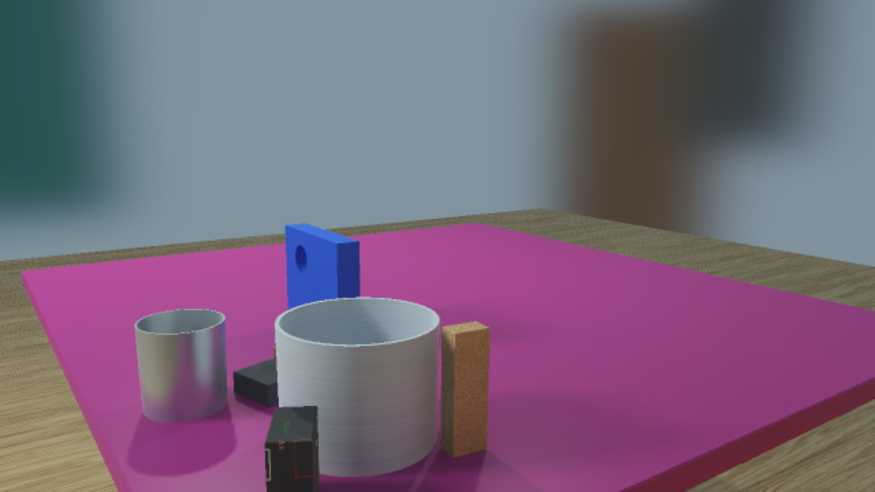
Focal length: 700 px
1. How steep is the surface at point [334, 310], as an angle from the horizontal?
Approximately 89°
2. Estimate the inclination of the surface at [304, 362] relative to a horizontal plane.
Approximately 89°
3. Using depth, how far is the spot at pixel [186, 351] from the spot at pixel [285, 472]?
Approximately 22 centimeters
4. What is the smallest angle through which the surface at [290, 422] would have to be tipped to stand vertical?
Approximately 90°
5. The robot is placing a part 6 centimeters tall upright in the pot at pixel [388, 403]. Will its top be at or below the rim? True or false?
True
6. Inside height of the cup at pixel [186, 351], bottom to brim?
Approximately 9 centimeters
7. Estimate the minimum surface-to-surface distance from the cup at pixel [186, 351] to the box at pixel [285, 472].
Approximately 16 centimeters
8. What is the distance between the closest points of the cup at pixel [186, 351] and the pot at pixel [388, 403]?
Approximately 8 centimeters
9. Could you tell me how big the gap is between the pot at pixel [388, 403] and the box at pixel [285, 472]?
Approximately 1 centimeter
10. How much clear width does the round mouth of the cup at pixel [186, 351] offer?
Approximately 8 centimeters
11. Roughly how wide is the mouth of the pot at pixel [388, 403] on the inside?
Approximately 14 centimeters
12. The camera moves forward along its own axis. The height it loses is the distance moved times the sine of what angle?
Approximately 11°
